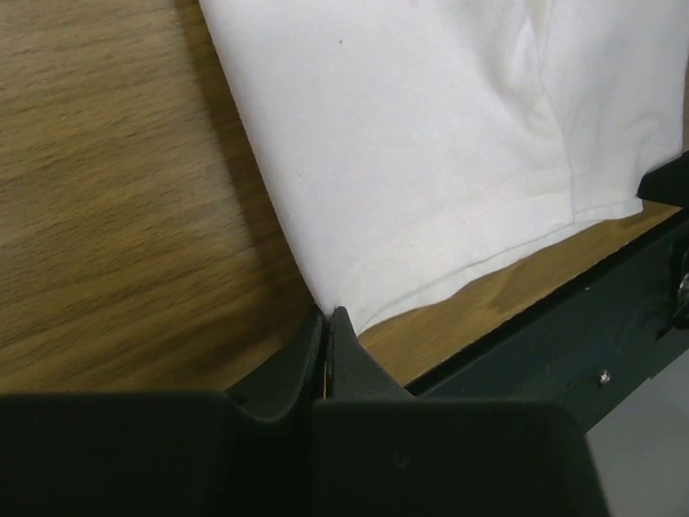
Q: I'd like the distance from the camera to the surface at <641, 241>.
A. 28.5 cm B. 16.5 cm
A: A
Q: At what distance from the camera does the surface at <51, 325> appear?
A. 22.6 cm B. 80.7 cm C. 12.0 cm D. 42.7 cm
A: C
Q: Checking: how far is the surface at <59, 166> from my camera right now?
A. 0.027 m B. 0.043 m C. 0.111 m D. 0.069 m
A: C
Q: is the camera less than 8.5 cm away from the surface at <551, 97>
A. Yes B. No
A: B
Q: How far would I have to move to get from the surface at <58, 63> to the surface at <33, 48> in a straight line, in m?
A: 0.005 m.
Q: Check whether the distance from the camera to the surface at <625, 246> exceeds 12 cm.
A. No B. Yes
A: B
